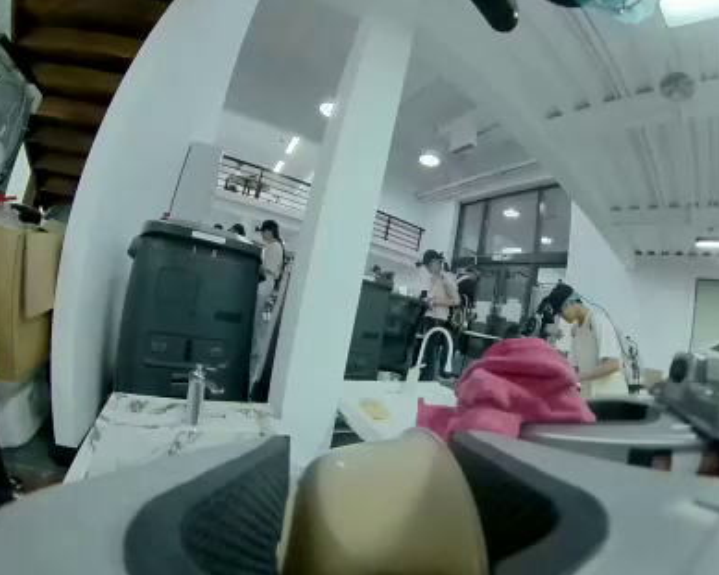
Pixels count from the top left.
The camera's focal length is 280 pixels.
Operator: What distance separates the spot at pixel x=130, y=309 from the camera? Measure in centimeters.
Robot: 93.9 cm
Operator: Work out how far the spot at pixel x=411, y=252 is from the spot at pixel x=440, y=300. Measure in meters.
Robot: 3.937 m
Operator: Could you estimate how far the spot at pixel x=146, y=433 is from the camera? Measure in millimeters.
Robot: 501 mm
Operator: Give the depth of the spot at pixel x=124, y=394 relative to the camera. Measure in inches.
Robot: 23.3 in
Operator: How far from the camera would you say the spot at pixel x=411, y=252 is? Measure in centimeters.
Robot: 650.3 cm
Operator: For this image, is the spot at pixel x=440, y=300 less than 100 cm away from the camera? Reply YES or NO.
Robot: NO
